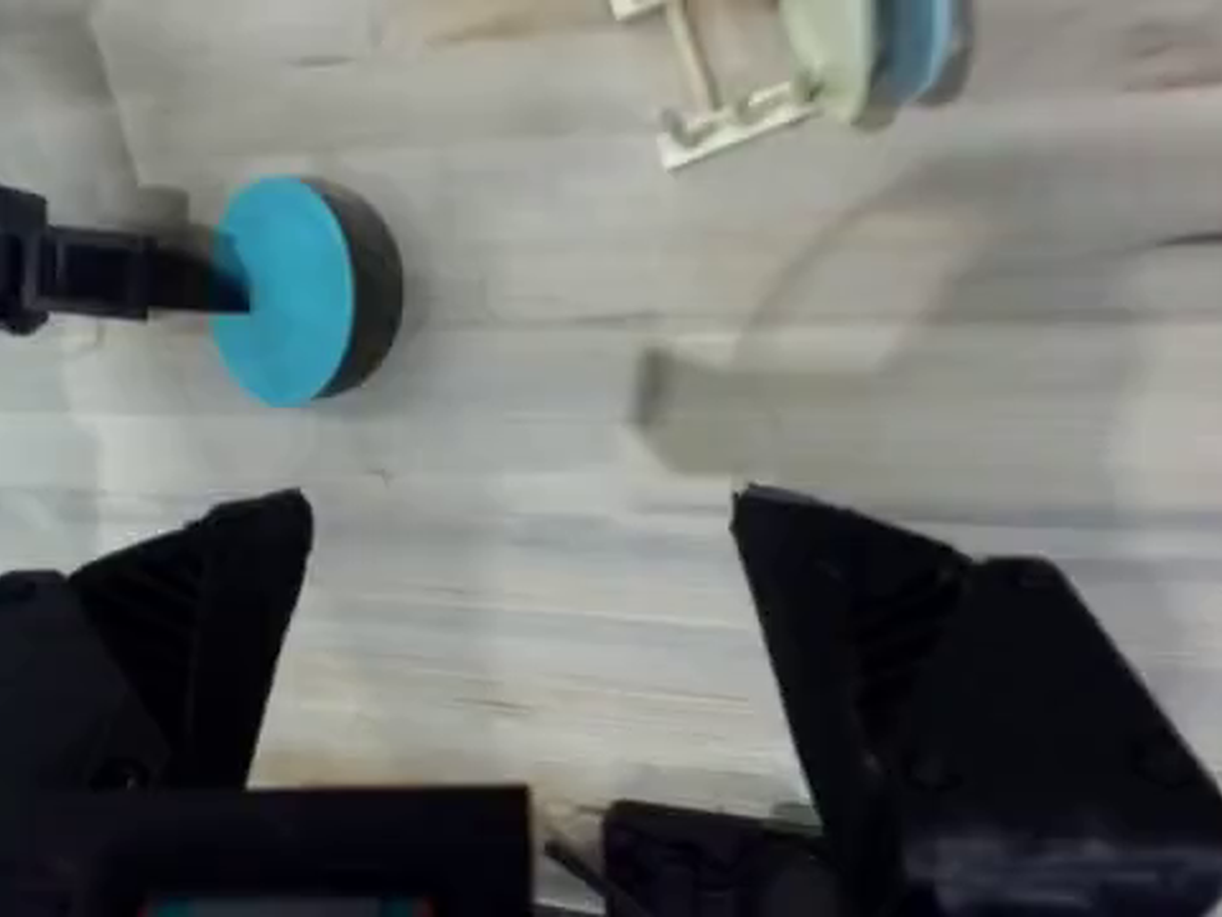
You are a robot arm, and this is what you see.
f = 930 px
How far is the turquoise plate at pixel (291, 289) to the rack at pixel (742, 120)? Measure in cm. Number only. 22.9
Please work out how wide the turquoise plate at pixel (291, 289) is. Measure in cm. Number only. 8.0
Depth estimate for the yellow plate at pixel (831, 47), please. Measure in cm. Number only. 33.8
